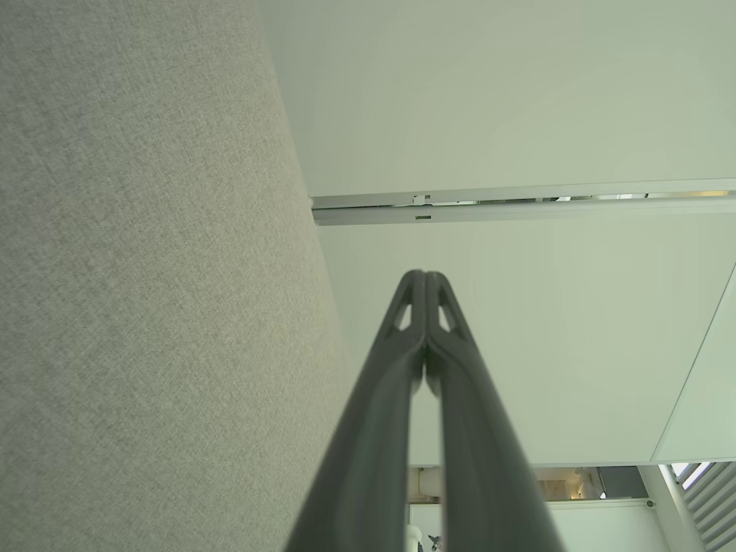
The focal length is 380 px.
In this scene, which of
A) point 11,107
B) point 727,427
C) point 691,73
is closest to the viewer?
point 11,107

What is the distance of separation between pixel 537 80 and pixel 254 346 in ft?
2.113

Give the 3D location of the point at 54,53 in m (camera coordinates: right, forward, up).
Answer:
(-0.127, 0.155, 0.090)

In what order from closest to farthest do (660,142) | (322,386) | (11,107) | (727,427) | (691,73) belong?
(11,107) < (322,386) < (691,73) < (660,142) < (727,427)

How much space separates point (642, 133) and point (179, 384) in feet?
2.639

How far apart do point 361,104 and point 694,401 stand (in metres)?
1.170

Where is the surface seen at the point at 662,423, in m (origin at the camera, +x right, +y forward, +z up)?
(0.867, 0.998, -0.439)

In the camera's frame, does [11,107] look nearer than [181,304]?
Yes

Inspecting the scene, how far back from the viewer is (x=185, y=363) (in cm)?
23.4

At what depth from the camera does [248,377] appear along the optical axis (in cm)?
29.7

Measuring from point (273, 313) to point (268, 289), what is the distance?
0.075 ft

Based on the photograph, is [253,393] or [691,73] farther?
[691,73]

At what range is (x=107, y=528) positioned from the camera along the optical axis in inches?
7.29

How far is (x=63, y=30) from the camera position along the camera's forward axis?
158mm

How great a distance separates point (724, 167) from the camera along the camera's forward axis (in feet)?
2.021

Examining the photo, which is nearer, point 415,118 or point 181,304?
point 181,304

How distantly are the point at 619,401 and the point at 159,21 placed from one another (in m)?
1.236

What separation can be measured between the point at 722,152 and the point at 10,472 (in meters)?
0.970

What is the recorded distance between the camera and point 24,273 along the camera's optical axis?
15.0cm

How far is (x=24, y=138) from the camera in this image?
14.7 centimetres

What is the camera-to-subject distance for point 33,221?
0.497 ft

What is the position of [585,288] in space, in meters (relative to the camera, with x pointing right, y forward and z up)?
(0.512, 0.824, -0.030)

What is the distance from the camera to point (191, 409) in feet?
0.783
